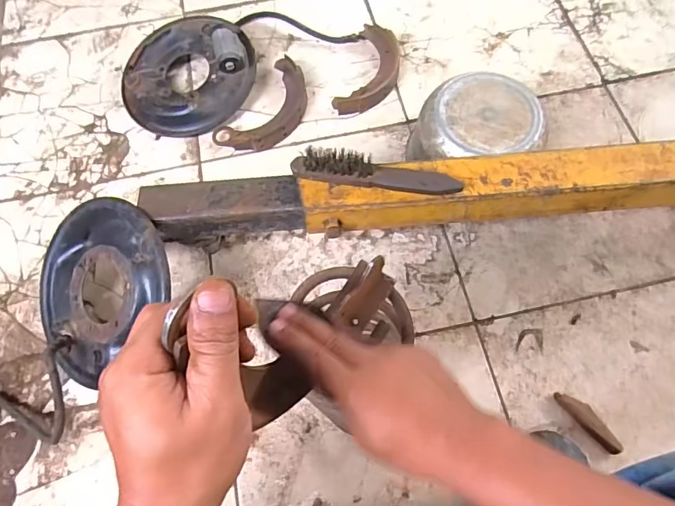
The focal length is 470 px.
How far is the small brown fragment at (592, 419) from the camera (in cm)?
67.7
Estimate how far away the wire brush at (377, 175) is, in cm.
64.0
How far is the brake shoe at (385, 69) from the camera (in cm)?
92.7
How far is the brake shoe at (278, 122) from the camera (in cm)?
89.8
